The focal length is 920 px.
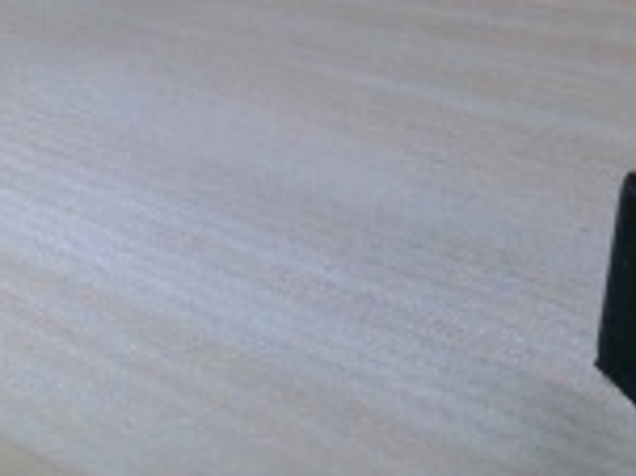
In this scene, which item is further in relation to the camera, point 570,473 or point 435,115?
point 435,115

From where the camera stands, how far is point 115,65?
0.574ft

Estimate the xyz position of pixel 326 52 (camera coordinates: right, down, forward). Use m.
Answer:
(0.001, -0.034, 0.169)

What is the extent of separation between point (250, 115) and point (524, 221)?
0.166 ft

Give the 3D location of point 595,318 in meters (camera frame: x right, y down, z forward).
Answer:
(0.041, 0.012, 0.146)

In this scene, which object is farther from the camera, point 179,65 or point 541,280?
point 179,65

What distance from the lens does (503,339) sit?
147 mm

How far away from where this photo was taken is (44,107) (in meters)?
0.174

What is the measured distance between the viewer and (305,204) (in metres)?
0.159

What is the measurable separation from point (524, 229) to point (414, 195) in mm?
18

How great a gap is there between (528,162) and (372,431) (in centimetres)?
5.1

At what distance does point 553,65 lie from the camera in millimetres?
162

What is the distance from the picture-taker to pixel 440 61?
0.165m

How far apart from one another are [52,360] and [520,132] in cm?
8.8

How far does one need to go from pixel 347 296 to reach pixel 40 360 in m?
0.054

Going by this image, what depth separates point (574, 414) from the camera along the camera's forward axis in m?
0.142

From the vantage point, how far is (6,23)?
0.600ft

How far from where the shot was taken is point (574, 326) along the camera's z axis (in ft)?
0.480

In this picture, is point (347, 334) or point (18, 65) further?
point (18, 65)

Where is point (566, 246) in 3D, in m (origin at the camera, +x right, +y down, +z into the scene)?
(0.038, 0.001, 0.151)

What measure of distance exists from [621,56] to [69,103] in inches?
3.93
